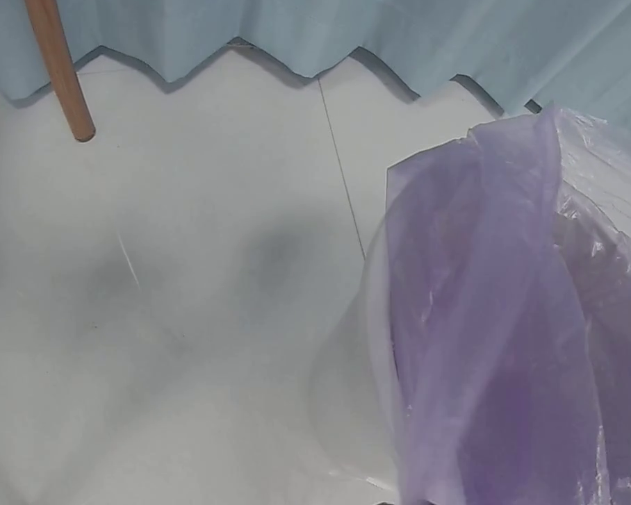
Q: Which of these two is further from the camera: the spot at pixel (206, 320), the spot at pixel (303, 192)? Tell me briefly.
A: The spot at pixel (303, 192), I'd say.
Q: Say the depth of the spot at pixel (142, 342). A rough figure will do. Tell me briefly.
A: The spot at pixel (142, 342) sits about 33 centimeters away.
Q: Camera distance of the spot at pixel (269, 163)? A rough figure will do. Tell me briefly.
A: Around 45 centimeters.
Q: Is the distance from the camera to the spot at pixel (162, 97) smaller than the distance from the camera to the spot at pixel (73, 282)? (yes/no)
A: No
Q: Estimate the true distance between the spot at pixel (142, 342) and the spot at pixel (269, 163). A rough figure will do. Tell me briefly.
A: Somewhere around 25 centimeters.
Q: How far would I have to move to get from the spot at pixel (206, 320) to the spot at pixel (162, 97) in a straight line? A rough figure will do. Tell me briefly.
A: The distance is about 31 centimeters.
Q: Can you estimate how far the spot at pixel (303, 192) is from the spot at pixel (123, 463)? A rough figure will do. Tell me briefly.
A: My estimate is 34 centimeters.
